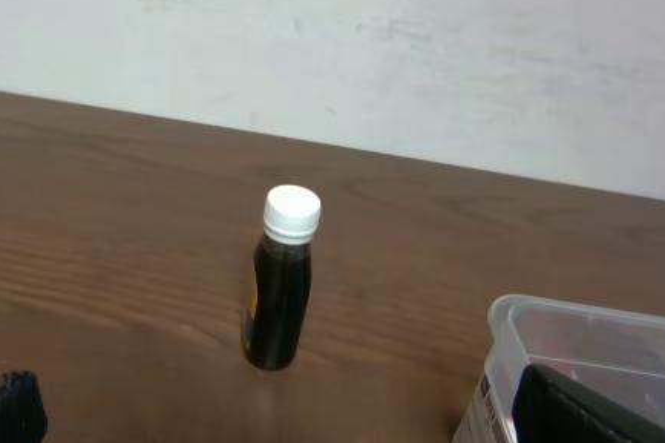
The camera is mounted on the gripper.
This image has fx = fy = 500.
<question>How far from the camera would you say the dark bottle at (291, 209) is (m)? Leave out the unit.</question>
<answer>0.260</answer>
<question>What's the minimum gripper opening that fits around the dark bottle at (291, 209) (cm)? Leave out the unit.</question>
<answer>3.2</answer>
